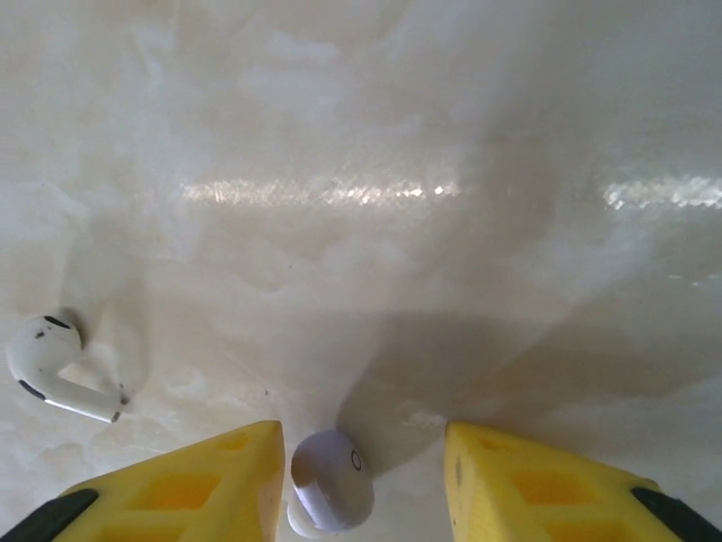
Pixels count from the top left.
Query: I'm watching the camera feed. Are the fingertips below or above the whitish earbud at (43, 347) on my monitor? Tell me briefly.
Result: The fingertips appear below the whitish earbud at (43, 347) in the picture.
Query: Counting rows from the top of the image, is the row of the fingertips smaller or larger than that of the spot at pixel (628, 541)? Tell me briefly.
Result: The row number is smaller for the fingertips.
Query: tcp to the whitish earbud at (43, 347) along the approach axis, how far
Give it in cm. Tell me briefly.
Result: 2.2 cm ahead.
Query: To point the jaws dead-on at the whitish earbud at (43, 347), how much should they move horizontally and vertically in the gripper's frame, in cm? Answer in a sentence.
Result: Go 7.9 cm left and 0.9 cm up.
